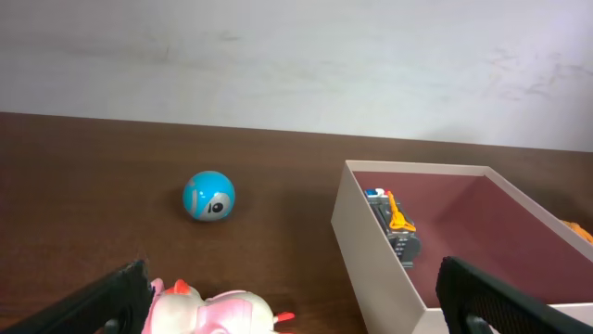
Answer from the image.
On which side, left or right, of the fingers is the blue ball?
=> Looks like left.
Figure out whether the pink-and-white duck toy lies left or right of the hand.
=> Left, no doubt.
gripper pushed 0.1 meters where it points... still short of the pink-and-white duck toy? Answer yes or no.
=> no
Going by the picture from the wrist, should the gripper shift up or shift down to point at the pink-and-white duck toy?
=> Nudge it down.
